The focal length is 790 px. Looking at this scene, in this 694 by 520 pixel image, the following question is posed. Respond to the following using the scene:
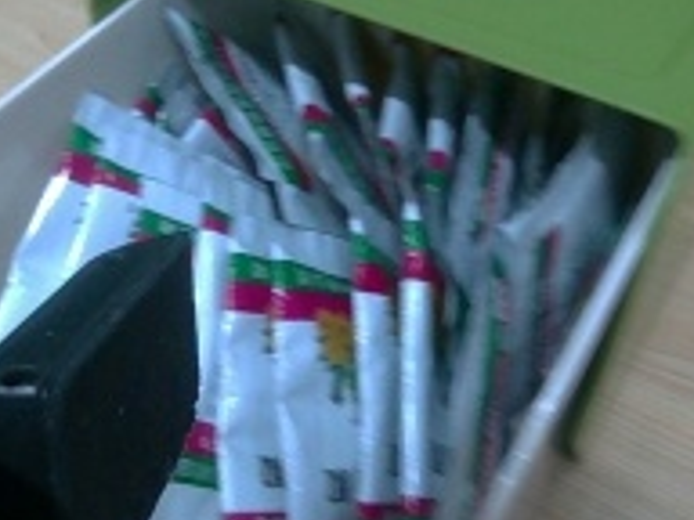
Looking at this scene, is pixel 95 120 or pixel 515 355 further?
pixel 95 120

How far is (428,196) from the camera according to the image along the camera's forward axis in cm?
17.3

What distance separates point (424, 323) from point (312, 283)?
1.13 inches

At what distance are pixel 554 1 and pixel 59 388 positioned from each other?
14.2 centimetres

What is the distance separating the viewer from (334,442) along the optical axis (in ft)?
0.555

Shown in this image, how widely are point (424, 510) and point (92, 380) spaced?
0.318 feet

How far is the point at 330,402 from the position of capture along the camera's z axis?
0.563 feet

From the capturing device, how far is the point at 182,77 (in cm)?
21.1

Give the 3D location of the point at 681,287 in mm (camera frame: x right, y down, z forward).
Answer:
(119, 10, 272)

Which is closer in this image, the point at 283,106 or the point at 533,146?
the point at 533,146

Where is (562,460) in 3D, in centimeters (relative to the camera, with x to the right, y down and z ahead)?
(6.5, 6.0, 23.4)

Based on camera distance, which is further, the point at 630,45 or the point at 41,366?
the point at 630,45

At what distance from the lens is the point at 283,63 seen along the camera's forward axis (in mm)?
213

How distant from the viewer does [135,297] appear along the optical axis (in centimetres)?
8.2

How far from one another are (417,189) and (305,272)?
3.1cm

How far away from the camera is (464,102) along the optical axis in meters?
0.188

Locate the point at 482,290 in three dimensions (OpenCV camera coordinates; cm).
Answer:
(2.7, 0.6, 15.4)

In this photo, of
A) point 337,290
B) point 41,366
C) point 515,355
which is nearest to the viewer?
point 41,366

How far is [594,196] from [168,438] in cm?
10.5

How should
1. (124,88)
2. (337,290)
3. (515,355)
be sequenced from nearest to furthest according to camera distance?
(515,355) → (337,290) → (124,88)

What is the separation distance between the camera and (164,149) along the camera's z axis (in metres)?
0.201

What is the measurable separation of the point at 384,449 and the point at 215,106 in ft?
0.343

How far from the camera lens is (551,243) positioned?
15.0 centimetres
